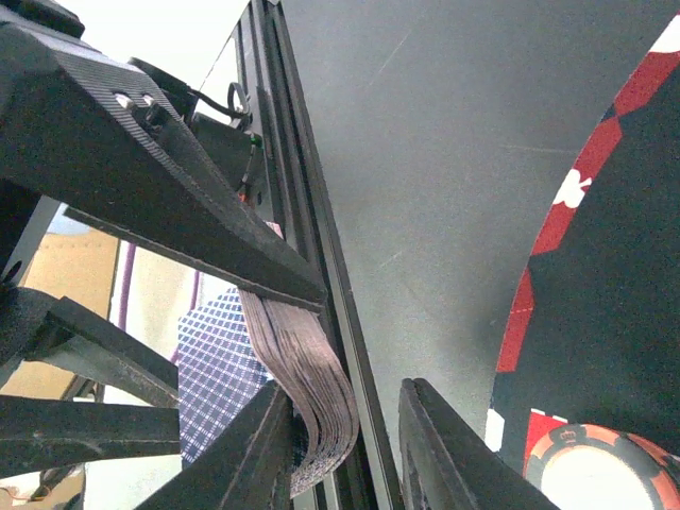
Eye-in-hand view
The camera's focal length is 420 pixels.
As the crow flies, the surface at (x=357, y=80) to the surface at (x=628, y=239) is 8.6 inches.
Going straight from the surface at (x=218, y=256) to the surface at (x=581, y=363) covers 4.9 inches.
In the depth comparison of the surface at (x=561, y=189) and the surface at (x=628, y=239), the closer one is the surface at (x=628, y=239).
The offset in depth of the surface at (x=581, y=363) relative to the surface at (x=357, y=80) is -6.4 inches.
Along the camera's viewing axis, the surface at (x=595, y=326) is 5.4 inches out.
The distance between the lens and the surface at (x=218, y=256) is 3.4 inches.
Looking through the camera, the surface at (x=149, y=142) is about 2.9 inches away.
